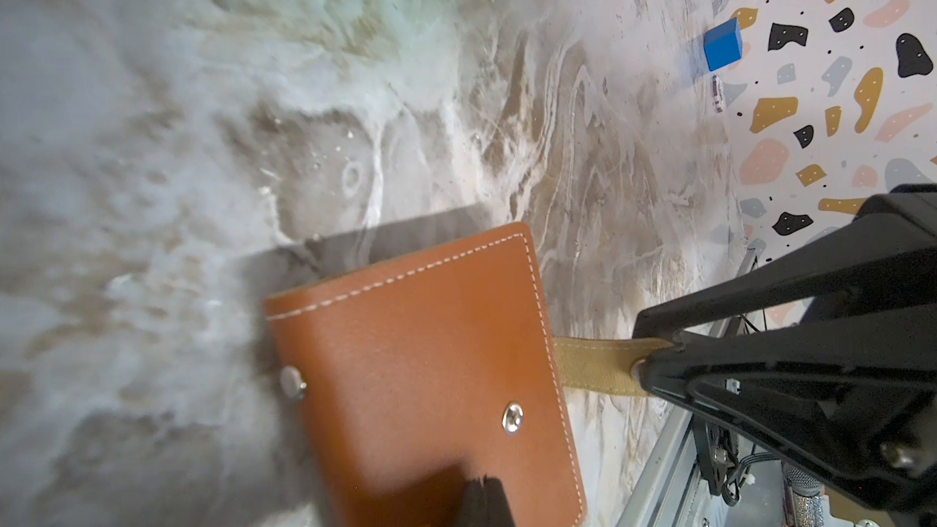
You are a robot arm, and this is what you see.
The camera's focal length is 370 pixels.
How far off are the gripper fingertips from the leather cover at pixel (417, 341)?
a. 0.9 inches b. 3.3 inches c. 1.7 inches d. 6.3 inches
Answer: c. 1.7 inches
